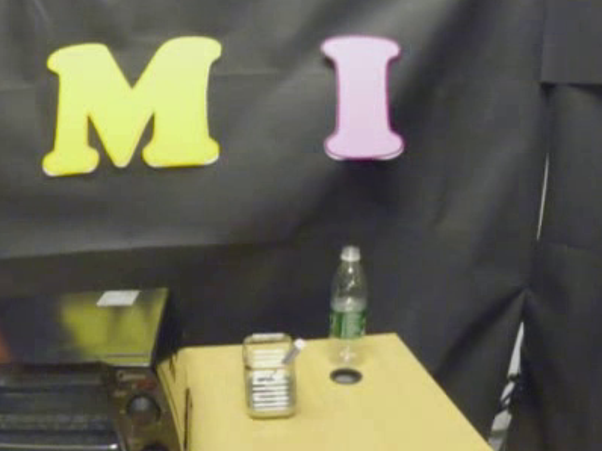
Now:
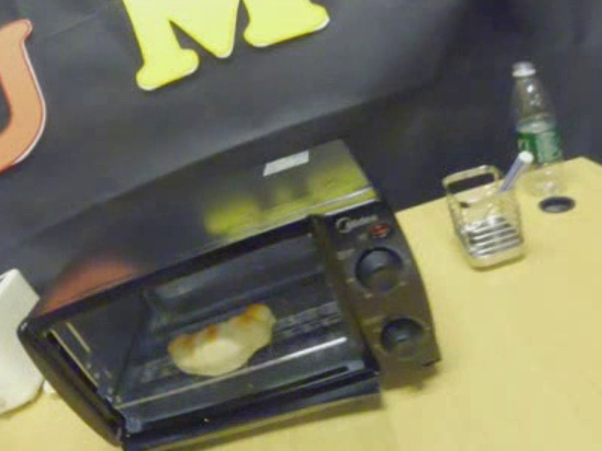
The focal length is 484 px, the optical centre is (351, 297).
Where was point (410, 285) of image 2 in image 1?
[165, 425]
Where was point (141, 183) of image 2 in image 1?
[20, 255]
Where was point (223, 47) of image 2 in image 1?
[122, 157]
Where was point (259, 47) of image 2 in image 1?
[151, 166]
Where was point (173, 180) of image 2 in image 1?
[45, 261]
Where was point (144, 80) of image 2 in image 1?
[48, 165]
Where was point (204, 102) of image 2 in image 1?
[92, 201]
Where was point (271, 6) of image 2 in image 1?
[174, 130]
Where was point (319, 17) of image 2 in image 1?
[211, 152]
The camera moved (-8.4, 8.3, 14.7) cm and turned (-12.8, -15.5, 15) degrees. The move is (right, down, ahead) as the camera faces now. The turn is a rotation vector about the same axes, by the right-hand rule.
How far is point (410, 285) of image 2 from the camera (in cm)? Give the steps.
Match in image 1: (165, 425)
Lens distortion: too large to triangulate
Estimated depth ≈ 38.7 cm
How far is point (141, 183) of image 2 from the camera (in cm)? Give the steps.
Match in image 1: (20, 255)
Lens distortion: too large to triangulate
Estimated depth ≈ 77.1 cm
